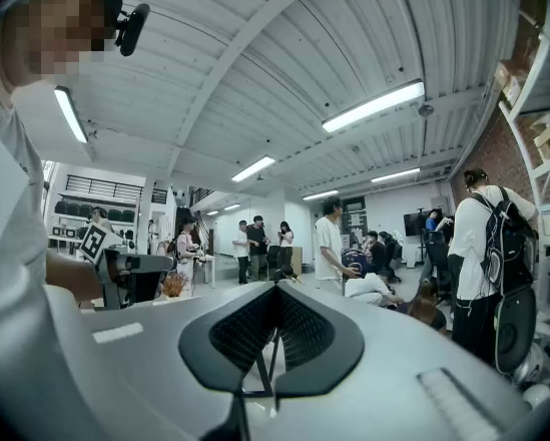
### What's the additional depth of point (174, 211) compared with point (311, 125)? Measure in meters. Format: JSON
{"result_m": 2.97}

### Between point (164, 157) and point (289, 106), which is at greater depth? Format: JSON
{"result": "point (164, 157)"}

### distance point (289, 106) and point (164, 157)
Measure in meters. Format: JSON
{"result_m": 2.84}

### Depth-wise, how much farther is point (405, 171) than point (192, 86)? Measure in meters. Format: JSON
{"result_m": 1.46}

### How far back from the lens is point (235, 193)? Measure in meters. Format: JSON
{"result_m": 4.66}

